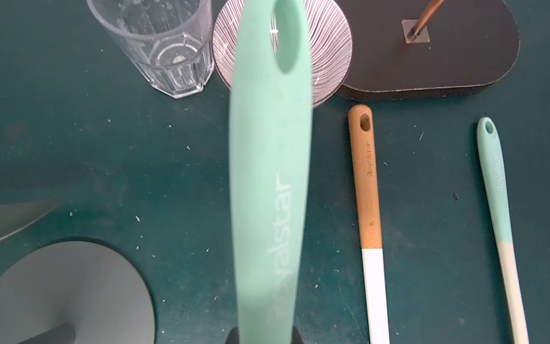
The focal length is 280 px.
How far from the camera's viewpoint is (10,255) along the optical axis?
22.1cm

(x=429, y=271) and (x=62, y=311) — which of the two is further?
(x=429, y=271)

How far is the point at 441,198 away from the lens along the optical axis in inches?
10.71

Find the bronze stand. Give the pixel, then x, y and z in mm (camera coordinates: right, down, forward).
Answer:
(453, 45), at (178, -118, 295)

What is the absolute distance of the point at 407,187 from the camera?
0.27 metres

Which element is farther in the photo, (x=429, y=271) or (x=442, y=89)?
(x=442, y=89)

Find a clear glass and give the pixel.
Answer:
[155,22]

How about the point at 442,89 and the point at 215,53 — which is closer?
the point at 215,53

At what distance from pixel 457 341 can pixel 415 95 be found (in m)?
0.21

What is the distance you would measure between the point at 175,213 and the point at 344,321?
172mm

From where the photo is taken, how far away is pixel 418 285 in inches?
9.81

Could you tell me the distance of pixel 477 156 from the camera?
11.28 inches

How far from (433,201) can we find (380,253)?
78 millimetres

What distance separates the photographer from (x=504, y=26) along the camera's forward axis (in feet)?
1.01

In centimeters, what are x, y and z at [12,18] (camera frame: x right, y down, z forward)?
(-26.8, -14.6, 27.5)

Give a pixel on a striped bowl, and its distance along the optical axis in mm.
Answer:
[328, 30], 251 mm

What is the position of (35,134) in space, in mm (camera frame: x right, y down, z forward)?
(-224, -32, 248)

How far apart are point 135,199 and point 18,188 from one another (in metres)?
0.10

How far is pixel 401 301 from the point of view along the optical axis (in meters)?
0.24

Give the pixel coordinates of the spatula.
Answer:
(265, 202)

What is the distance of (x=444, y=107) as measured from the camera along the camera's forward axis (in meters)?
0.30
